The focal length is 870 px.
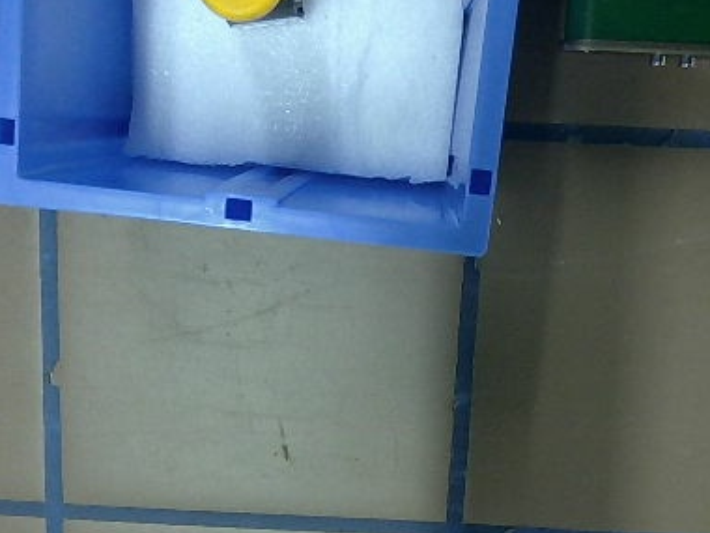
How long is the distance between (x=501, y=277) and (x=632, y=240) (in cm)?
7.6

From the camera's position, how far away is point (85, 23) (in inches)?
15.71

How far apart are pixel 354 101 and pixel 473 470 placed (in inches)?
8.90

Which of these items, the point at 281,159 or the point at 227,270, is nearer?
the point at 281,159

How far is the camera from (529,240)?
0.484m

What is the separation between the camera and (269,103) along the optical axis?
44.6 cm

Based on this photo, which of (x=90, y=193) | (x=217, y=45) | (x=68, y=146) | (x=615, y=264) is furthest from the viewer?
(x=615, y=264)

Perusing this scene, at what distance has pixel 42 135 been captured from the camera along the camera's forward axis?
0.369 m

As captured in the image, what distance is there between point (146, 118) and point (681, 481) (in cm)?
36.6

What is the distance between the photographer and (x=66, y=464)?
0.522 m

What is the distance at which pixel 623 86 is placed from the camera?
0.468 m

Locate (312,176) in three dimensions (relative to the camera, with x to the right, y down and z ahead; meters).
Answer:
(-0.022, -0.046, 0.450)

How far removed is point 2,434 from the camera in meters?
0.520

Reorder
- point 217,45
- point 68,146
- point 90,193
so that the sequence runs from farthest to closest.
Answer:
point 217,45 → point 68,146 → point 90,193

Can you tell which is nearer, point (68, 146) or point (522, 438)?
point (68, 146)

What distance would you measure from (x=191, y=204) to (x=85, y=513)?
266 millimetres

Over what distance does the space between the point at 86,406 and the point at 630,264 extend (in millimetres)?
325

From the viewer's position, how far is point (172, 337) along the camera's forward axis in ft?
1.656

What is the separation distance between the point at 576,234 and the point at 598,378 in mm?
86

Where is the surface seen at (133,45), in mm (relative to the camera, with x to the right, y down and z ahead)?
(-112, -112, 447)

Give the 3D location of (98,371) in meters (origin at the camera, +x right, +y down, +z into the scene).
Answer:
(-0.150, 0.061, 0.511)

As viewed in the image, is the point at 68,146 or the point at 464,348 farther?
the point at 464,348

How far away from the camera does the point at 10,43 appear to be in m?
0.344
